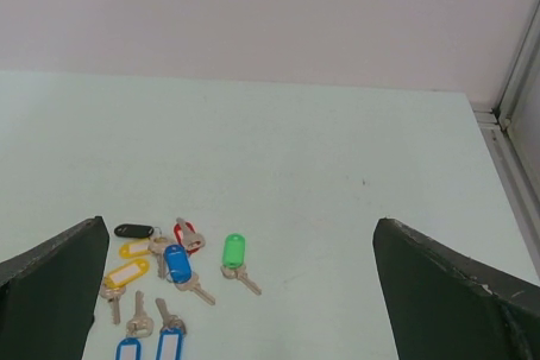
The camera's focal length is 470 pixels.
Hand placement for shoving the blue key at (175, 254) toward the gripper: right or left side of it, from the camera's view?
=> Left.
To guard the green-tagged key at (233, 266) against a sideways collision with the yellow-tagged key at (127, 272), on which side of the green-tagged key at (233, 266) should a bumper go, left or right?
=> Left.
To measure how far the blue-tagged key at (127, 349) is from the gripper, holding the tape's zero end at the blue-tagged key at (127, 349), which way would the tape run as seen from the camera, left or right?
=> Right.
Which direction in the picture, left or right, would the blue key at (175, 254) travel if it were pushed directly away from the gripper?
=> Left.
From the camera's view, which side of the blue-tagged key at (127, 349), left or right, is nearer to the gripper?
=> Right.
In standard image coordinates, is the x value of the yellow-tagged key at (127, 272) less than half the image width?
=> Yes.
